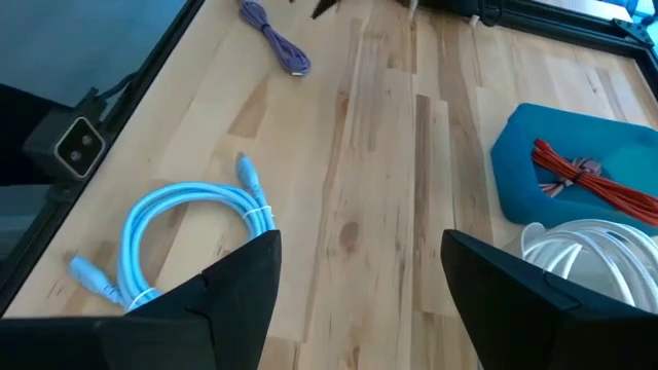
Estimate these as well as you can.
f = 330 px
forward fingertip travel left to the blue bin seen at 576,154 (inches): 12.2
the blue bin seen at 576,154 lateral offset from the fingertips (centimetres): right: 29.3
